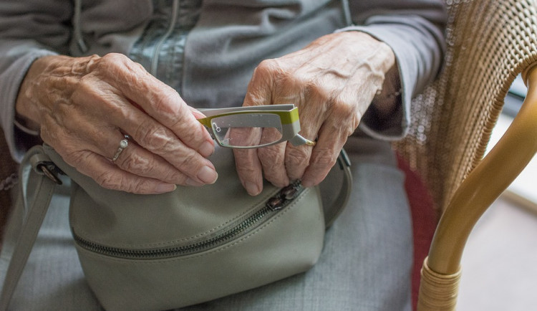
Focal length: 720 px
How much depth separates the eyeglasses at pixel (x=255, y=125) from the sweater cuff at pixel (x=406, y=90) (inches)? Tell me briefly.

4.5 inches farther.

Depth to the purse zipper, please. [inches] Tell me briefly.

Somewhere near 21.3 inches.

How far away from the viewer does the eyeglass lens at pixel (x=247, y=129) sit (inches)? Tell me briefly.

About 20.5 inches.

